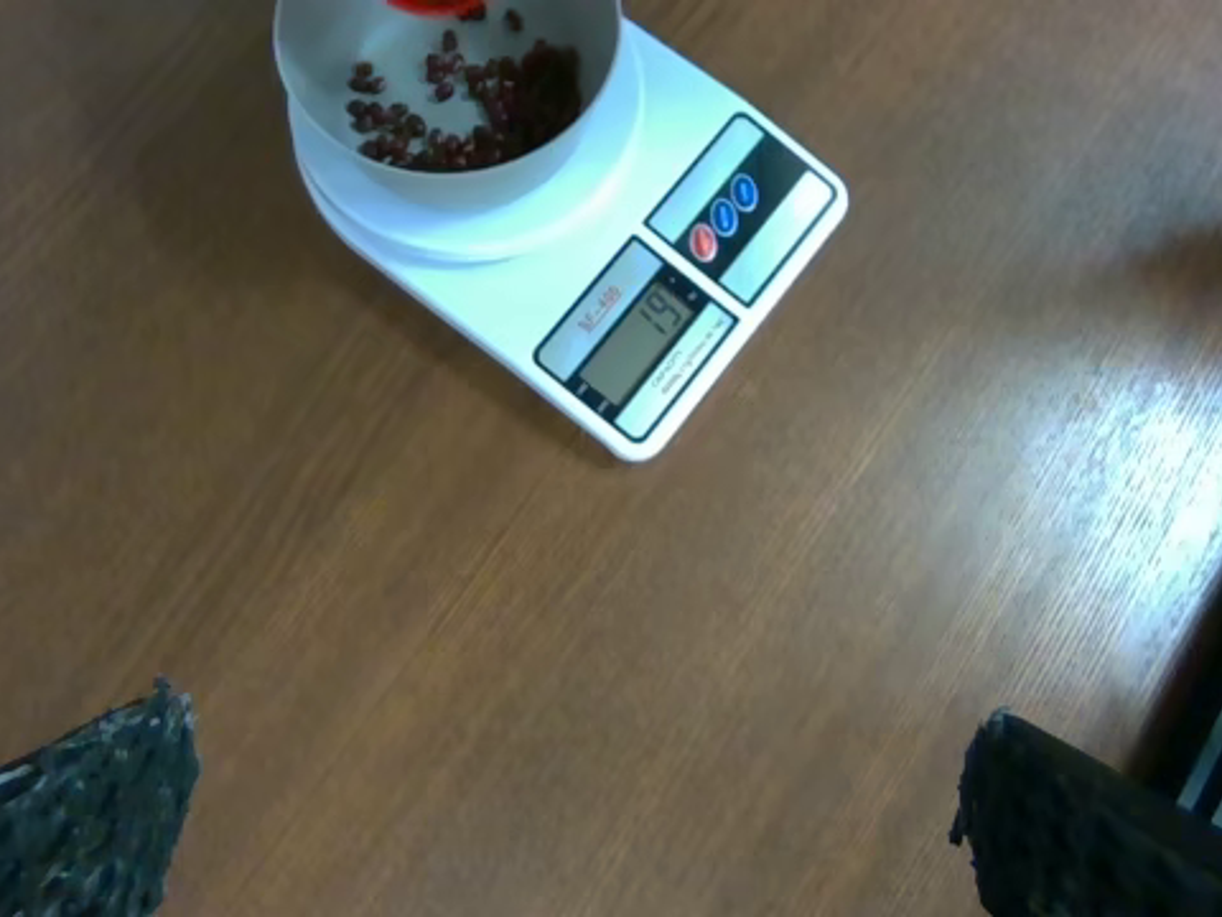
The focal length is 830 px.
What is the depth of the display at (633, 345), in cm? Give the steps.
Physical size ≈ 5.1 cm
Edge pixels: (597, 391), (674, 296)
Size in the image = √((674 - 597)² + (391 - 296)²) = 122 px
Depth = focal length · physical size / size in the image = 830 · 5.1 / 122 = 34.7 cm
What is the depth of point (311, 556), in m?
0.329
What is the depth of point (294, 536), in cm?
33.1
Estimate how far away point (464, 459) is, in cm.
33.8
